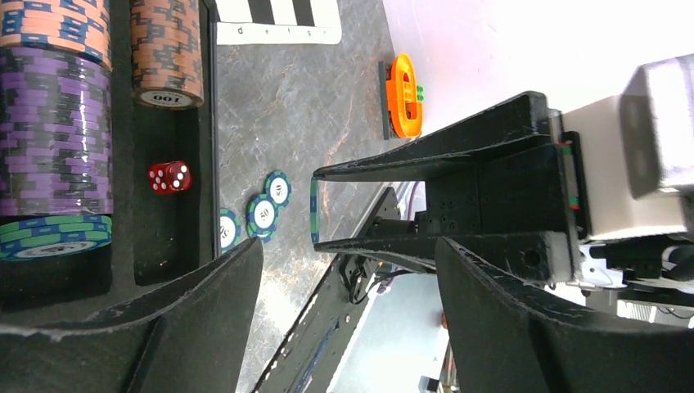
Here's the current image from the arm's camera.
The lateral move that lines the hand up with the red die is 0.105 metres left.
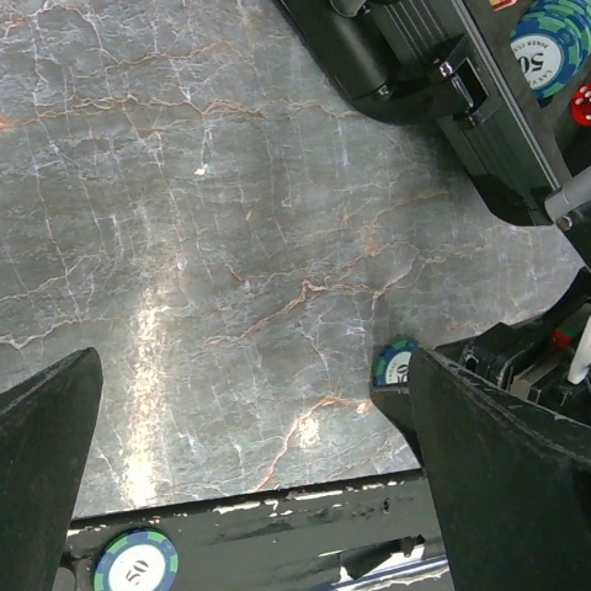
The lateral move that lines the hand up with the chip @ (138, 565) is 0.056 metres left.
